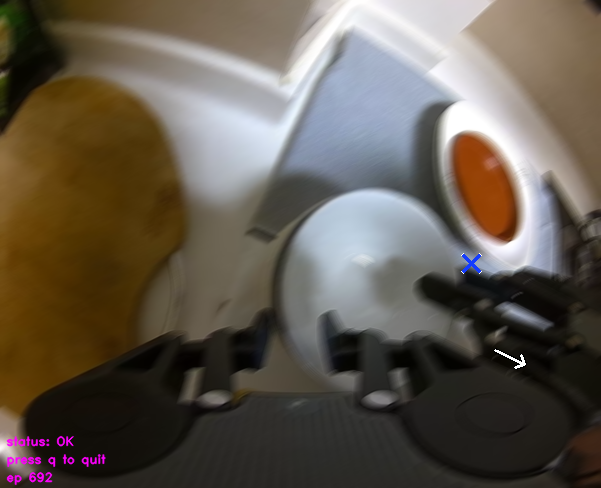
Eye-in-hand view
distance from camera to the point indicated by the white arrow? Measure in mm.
91

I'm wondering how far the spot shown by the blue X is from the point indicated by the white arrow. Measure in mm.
237

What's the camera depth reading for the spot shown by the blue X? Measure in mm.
298

